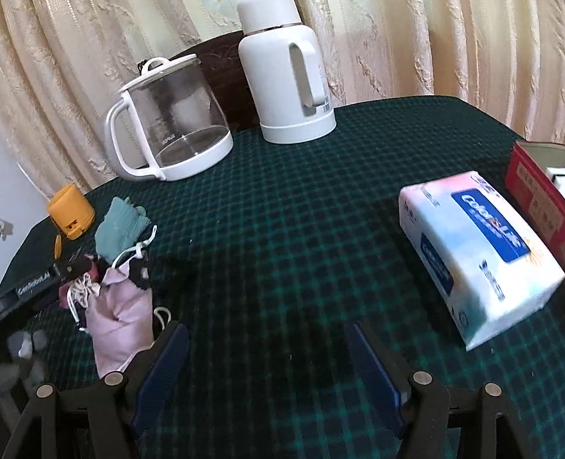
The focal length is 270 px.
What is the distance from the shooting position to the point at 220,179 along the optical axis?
1.200 feet

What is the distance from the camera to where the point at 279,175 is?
0.338 meters

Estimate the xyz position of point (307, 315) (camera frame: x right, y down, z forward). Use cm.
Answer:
(1.8, 6.2, 18.8)

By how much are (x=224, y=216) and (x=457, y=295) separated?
0.244 m

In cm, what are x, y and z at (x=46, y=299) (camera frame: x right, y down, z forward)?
(-28.3, 7.7, 21.8)

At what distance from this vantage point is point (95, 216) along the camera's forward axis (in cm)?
40.7

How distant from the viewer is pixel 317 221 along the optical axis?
0.259 m

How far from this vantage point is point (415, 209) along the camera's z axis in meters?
0.179

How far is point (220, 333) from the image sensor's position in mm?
190

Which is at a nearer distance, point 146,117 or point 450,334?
point 450,334

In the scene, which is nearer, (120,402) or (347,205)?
(120,402)

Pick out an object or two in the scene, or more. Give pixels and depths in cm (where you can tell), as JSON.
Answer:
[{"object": "red box", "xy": [550, 226]}, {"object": "soft tissue pack", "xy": [480, 252], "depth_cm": 13.3}]

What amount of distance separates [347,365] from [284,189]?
21.0 cm

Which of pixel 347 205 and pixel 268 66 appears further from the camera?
pixel 268 66

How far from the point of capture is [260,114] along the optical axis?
0.401 m

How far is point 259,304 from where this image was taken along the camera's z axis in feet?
0.666

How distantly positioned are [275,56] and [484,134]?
1.148 ft

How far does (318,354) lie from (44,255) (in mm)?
544
